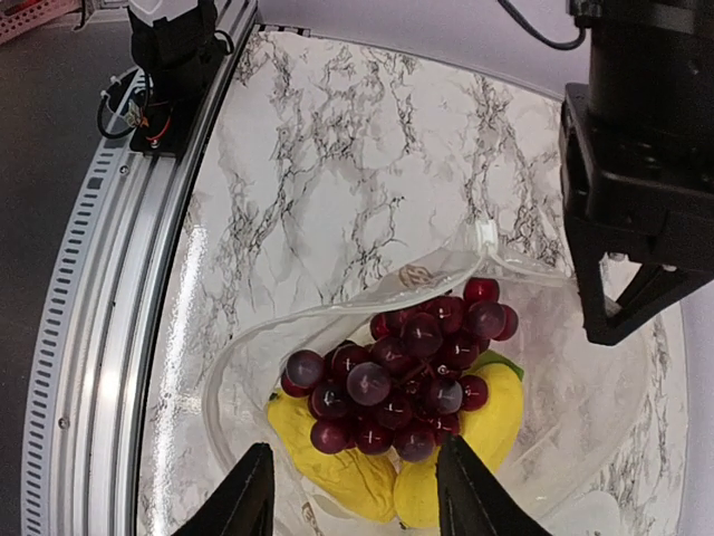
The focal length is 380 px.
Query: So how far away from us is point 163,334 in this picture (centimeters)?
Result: ~32.7 cm
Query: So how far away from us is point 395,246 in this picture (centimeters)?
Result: ~39.3 cm
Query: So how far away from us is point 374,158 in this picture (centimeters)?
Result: ~42.7 cm
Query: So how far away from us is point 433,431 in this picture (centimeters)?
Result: ~17.7 cm
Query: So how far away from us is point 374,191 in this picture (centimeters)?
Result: ~41.1 cm
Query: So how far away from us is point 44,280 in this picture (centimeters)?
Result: ~31.8 cm
